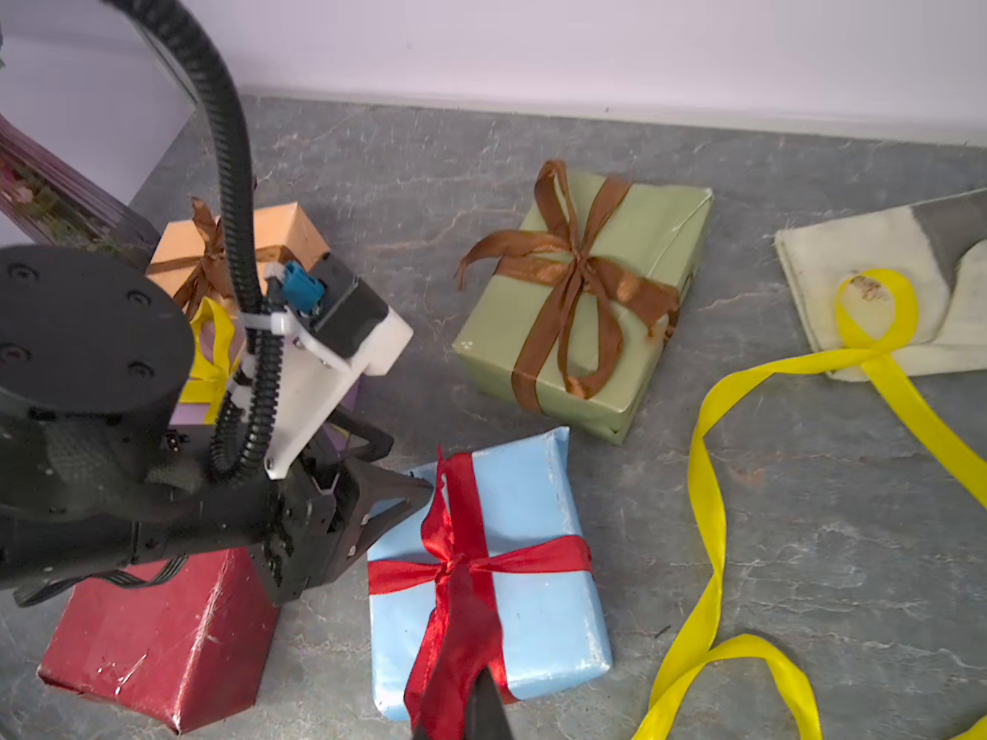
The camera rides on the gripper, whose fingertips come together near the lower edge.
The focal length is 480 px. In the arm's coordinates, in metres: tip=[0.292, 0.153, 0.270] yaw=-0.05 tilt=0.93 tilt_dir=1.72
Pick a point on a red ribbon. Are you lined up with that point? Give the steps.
Red ribbon: pixel (462, 555)
Spot straight below the gripper: (544, 677)
Error right in the image ≈ -0.044 m
Error up in the image ≈ 0.060 m
Image right, in the arm's axes = (cos(yaw), sin(yaw)) = (cos(-0.05), sin(-0.05)) = (0.999, -0.050)
Image up, in the arm's axes = (-sin(yaw), cos(yaw)) = (0.050, 0.999)
Move = error right × image right + error up × image up = -0.044 × (0.999, -0.050) + 0.060 × (0.050, 0.999) = (-0.041, 0.062) m
New position = tip + move = (0.292, 0.153) + (-0.041, 0.062) = (0.251, 0.215) m
Length of the move = √((-0.041)² + 0.062²) = 0.074 m
Lined up (within 0.02 m)? 0.074 ≥ 0.02, so no
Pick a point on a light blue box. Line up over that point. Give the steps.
Light blue box: pixel (539, 622)
Spot straight below the gripper: (544, 677)
Error right in the image ≈ -0.001 m
Error up in the image ≈ 0.025 m
Image right, in the arm's axes = (cos(yaw), sin(yaw)) = (cos(-0.05), sin(-0.05)) = (0.999, -0.050)
Image up, in the arm's axes = (-sin(yaw), cos(yaw)) = (0.050, 0.999)
Move = error right × image right + error up × image up = -0.001 × (0.999, -0.050) + 0.025 × (0.050, 0.999) = (0.000, 0.025) m
New position = tip + move = (0.292, 0.153) + (0.000, 0.025) = (0.292, 0.178) m
Length of the move = √(0.000² + 0.025²) = 0.025 m
Already lined up (within 0.02 m)? 0.025 ≥ 0.02, so no
